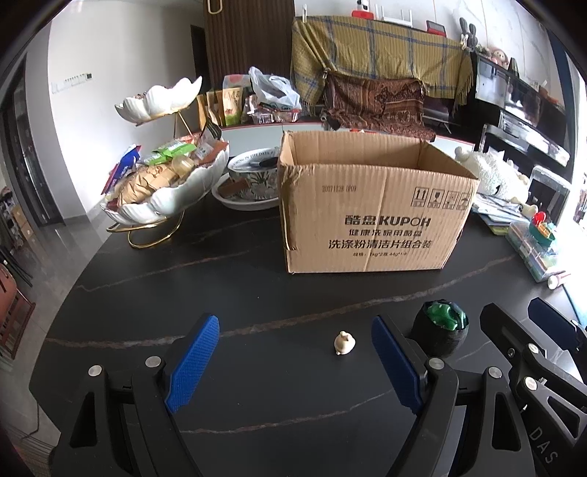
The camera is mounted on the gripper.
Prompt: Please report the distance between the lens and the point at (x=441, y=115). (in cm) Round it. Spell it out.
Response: one hundred fifteen centimetres

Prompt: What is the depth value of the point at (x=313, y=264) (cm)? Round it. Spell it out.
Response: twenty-eight centimetres

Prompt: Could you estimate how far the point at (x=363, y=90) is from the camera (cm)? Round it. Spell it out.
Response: one hundred thirteen centimetres

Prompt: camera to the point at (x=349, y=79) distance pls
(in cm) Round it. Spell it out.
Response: one hundred nine centimetres

